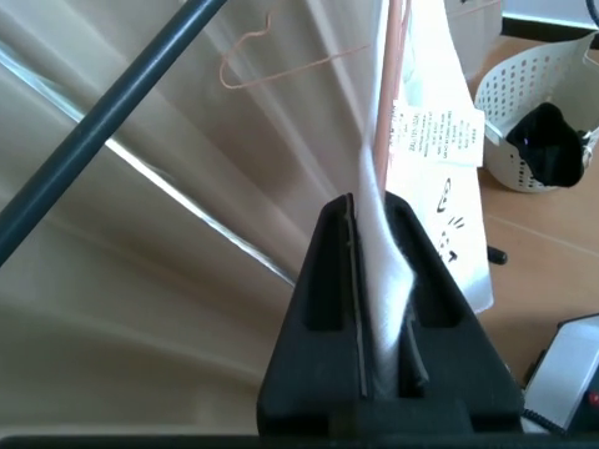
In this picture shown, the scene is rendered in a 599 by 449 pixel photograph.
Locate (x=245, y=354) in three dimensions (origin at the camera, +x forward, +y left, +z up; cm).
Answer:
(98.6, 13.0, -31.6)

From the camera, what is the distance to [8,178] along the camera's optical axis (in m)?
0.36

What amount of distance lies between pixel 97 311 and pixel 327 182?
1.848ft

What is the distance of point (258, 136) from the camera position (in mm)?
743

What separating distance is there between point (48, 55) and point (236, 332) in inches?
27.14

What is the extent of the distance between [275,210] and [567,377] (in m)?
0.79

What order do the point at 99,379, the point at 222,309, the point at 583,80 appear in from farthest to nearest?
the point at 583,80, the point at 222,309, the point at 99,379

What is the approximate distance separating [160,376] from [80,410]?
0.15 m

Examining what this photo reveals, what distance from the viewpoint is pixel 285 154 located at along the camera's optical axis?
818 mm

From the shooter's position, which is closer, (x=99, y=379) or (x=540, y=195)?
(x=99, y=379)

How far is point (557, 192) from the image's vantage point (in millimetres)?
1279

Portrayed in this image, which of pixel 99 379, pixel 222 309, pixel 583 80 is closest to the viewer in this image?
pixel 99 379

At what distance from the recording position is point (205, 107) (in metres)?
0.63

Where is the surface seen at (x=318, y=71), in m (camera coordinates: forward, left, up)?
(0.784, -0.038, 0.298)

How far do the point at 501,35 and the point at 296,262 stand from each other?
138.1cm

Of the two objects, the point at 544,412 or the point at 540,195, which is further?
the point at 540,195

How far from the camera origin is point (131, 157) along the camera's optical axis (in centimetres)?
56.1

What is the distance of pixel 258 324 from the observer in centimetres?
99.6

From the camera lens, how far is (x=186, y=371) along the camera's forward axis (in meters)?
0.82

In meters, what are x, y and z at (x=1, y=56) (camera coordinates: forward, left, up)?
(0.333, 0.232, 0.131)

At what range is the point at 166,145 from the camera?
0.60 meters

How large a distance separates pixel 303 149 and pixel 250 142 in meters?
0.16

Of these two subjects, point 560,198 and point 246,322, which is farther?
point 560,198
